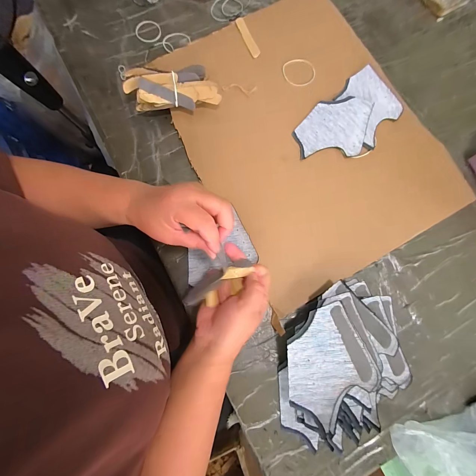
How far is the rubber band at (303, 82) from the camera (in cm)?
43.9
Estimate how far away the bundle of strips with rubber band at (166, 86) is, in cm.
40.3
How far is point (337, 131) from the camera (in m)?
0.41
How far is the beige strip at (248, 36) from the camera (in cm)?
45.0
